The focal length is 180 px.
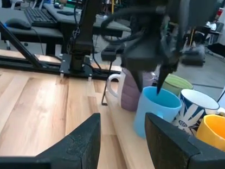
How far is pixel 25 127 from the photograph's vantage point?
1.325 ft

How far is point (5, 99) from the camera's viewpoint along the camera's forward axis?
18.79 inches

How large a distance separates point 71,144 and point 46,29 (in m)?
1.015

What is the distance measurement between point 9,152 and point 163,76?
0.333m

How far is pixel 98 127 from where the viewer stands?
0.090m

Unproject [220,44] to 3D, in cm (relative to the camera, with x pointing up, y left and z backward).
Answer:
(104.1, -284.2, -472.7)

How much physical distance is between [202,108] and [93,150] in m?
0.346

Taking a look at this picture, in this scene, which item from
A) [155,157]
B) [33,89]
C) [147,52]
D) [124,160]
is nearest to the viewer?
[155,157]

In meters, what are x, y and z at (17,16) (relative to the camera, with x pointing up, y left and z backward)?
(0.402, 0.559, -1.031)

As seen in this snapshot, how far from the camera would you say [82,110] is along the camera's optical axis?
509 millimetres

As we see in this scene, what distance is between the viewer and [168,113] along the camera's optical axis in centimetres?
35.3

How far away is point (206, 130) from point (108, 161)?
20.4cm

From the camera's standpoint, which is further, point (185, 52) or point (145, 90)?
point (145, 90)

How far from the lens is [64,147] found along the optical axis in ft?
0.210

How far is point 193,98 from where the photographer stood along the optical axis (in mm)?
390

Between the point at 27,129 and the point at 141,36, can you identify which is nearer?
the point at 141,36

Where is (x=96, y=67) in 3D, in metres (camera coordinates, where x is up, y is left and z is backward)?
(0.073, 0.070, -0.780)

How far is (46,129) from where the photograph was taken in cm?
41.4

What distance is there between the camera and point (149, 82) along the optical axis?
1.454 ft

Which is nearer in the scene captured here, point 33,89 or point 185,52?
point 185,52

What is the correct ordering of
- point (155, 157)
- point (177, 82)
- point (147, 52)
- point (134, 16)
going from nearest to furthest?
point (155, 157) → point (147, 52) → point (134, 16) → point (177, 82)

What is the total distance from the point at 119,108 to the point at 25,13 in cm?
98.7

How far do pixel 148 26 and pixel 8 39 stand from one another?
528mm
